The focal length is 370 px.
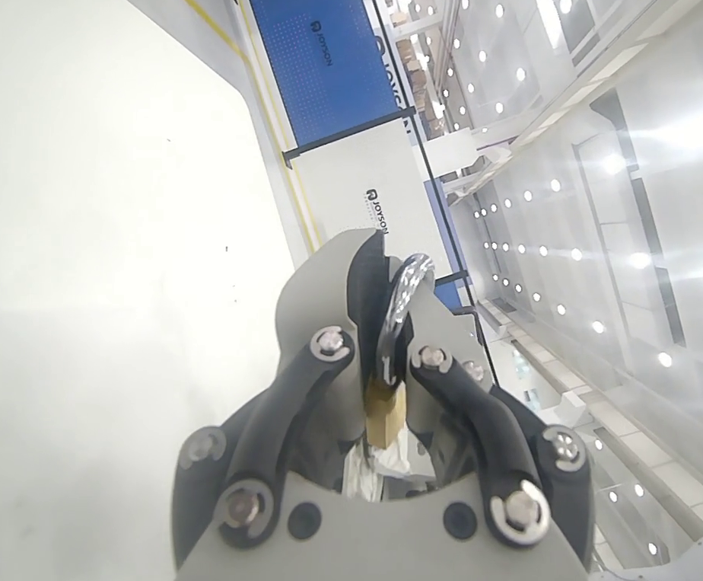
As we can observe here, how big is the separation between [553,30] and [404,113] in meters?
2.73

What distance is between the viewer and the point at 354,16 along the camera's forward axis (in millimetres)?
2834

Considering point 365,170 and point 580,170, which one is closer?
point 365,170

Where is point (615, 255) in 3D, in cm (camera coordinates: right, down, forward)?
(355.1, -45.9, 449.7)

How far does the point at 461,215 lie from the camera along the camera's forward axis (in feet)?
22.63

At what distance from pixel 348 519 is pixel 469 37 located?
7.12 meters

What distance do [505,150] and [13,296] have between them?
6.61 meters

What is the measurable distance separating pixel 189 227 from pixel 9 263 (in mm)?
187

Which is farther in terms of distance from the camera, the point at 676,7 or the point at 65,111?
the point at 676,7

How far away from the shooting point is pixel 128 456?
0.25 meters

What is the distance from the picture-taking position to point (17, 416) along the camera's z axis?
193 millimetres

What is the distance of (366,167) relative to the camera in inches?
119.56

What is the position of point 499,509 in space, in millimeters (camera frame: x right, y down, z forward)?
(25, 37, 60)

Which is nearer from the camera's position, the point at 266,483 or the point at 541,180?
the point at 266,483

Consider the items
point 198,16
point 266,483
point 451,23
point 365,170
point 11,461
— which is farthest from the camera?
point 451,23

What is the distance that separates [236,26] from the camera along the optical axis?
9.418 feet

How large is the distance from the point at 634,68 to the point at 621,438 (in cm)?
483.8

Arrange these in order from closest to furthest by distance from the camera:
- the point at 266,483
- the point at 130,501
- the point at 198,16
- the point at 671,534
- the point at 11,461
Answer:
the point at 266,483 < the point at 11,461 < the point at 130,501 < the point at 198,16 < the point at 671,534

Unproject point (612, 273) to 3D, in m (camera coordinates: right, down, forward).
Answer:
(3.646, -0.220, 4.676)

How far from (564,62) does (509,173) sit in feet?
8.10

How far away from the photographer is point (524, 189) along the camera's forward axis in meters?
6.07

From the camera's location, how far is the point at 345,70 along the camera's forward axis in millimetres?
2919

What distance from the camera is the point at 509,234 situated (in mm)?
6799
